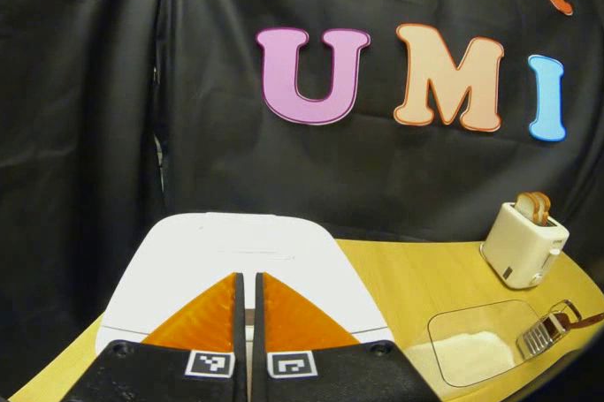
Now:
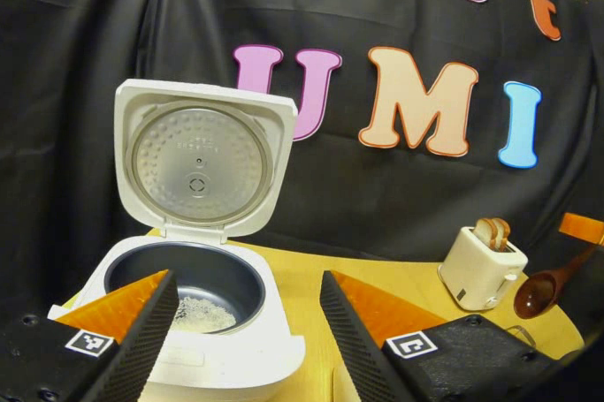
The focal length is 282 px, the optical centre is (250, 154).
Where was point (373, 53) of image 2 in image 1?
[401, 30]
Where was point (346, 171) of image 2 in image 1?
[382, 152]
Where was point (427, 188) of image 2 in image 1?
[464, 165]
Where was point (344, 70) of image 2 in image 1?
[373, 48]
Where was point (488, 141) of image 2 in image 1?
[518, 115]
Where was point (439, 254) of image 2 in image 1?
[479, 233]
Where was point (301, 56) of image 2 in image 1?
[327, 37]
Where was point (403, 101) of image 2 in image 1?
[435, 77]
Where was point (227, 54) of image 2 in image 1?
[250, 39]
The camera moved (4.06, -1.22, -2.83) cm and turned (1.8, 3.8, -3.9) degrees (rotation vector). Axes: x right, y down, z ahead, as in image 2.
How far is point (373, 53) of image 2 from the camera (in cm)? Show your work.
Same point in image 1: (401, 30)
Lens distortion: too large to triangulate
Depth by eye ~ 63.3 cm
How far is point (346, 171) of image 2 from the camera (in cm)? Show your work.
Same point in image 1: (382, 152)
Lens distortion: too large to triangulate
Depth by eye ~ 72.1 cm
